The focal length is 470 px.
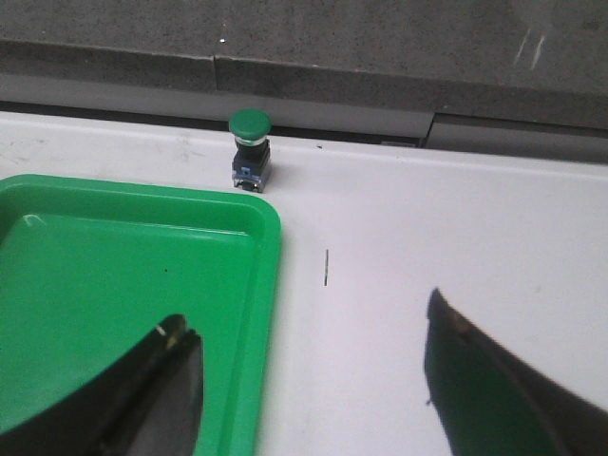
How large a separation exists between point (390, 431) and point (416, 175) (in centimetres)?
26.0

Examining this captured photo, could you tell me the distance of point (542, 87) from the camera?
0.442 m

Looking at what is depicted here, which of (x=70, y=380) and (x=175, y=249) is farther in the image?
(x=175, y=249)

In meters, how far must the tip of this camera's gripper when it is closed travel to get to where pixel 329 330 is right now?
0.267

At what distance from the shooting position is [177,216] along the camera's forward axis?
1.391 feet

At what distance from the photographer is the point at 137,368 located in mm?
85

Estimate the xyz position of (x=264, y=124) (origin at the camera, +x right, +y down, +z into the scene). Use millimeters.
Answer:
(-33, -83, 420)

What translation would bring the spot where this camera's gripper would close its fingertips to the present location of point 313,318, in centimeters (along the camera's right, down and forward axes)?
(0.8, 5.1, 26.6)

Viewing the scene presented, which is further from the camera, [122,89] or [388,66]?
[122,89]

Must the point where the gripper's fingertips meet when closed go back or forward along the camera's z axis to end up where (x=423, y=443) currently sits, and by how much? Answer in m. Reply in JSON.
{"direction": "forward", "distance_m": 0.212}

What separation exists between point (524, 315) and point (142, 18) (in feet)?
1.497

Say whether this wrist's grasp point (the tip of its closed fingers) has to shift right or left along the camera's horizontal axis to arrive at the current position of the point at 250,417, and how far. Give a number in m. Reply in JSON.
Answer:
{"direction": "left", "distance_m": 0.036}

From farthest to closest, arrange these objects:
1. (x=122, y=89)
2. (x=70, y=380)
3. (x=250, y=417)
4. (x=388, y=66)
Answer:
(x=122, y=89) > (x=388, y=66) > (x=70, y=380) > (x=250, y=417)

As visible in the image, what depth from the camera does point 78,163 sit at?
18.75 inches

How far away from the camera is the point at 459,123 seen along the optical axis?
497 mm

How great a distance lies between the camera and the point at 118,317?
1.219 ft

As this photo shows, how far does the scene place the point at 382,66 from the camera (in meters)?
0.449

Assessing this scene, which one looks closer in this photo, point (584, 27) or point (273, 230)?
point (273, 230)

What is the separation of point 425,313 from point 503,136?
23.1 centimetres

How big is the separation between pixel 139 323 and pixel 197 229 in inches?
3.92

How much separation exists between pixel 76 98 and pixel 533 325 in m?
0.497

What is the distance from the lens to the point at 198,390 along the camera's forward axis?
4.41 inches

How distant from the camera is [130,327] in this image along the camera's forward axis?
14.44 inches

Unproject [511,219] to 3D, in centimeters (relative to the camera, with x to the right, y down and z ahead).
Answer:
(20.6, 0.3, 46.1)

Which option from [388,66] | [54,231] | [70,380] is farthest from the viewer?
[388,66]

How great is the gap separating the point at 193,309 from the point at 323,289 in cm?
10.9

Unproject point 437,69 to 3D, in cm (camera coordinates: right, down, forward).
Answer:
(13.1, -14.1, 45.1)
